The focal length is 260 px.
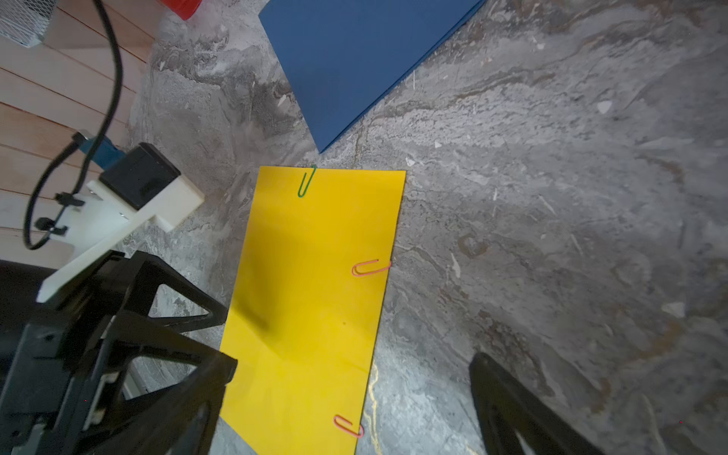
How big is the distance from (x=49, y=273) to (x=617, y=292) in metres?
0.274

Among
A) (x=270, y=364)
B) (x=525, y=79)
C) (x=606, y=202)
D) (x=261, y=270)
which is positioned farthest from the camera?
(x=261, y=270)

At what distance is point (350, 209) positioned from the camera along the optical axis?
19.3 centimetres

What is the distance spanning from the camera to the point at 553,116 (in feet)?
0.441

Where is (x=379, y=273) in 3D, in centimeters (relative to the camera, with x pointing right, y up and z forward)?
(2.0, -3.1, 17.1)

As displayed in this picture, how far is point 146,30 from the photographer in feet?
1.737

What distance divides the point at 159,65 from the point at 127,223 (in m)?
0.518

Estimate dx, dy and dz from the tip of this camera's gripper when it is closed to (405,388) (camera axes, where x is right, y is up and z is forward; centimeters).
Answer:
(3.2, -3.9, 5.4)

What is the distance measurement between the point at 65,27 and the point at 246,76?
0.429m

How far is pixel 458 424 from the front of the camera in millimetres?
132

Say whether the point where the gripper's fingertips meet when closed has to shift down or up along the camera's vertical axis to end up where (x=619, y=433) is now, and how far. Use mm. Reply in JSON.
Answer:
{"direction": "down", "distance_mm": 28}

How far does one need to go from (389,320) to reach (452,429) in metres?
0.059

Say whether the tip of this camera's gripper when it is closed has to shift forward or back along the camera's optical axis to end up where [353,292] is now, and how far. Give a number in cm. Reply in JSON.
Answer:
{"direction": "forward", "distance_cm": 8.4}

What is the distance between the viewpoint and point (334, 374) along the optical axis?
17.5cm

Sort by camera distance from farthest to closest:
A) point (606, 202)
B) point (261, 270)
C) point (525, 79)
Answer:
point (261, 270)
point (525, 79)
point (606, 202)

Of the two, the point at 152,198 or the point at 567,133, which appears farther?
the point at 152,198

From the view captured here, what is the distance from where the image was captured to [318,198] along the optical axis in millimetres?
212

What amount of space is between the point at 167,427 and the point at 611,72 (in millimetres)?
221

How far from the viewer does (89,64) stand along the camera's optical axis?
484 millimetres

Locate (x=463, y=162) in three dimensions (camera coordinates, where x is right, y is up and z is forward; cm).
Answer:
(6.9, 3.5, 15.5)

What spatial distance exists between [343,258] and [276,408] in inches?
4.75

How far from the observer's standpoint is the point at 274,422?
0.194 meters

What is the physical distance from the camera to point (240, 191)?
27.4cm

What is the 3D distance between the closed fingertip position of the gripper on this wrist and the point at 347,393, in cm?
8.9

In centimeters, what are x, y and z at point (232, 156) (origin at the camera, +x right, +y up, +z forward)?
(-13.5, 7.3, 29.5)

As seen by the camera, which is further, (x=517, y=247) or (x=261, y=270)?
(x=261, y=270)

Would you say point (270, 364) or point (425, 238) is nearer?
point (425, 238)
